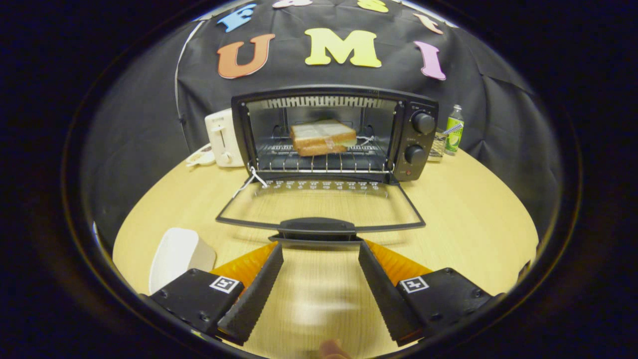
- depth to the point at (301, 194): 0.269 m
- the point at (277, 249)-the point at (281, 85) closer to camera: the point at (277, 249)
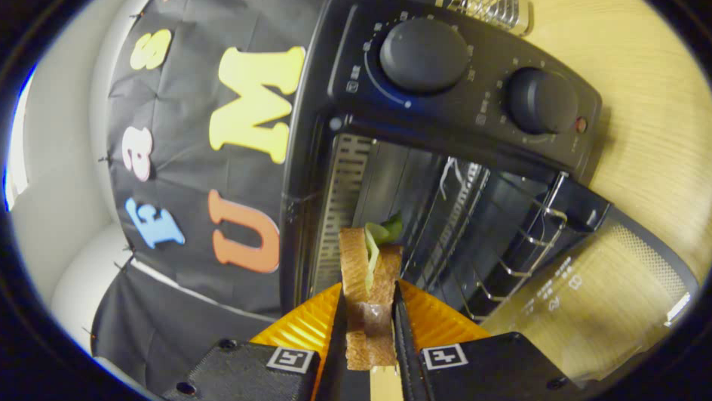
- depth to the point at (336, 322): 0.098 m
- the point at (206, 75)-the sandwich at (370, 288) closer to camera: the sandwich at (370, 288)
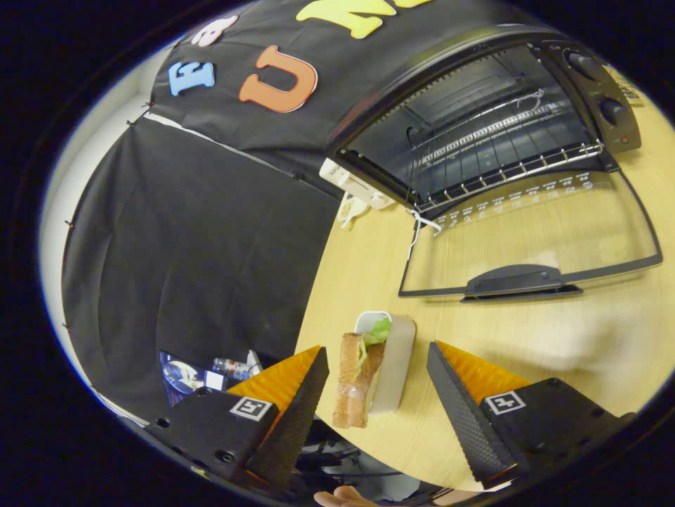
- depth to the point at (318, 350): 0.134 m
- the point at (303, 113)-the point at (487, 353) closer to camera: the point at (487, 353)
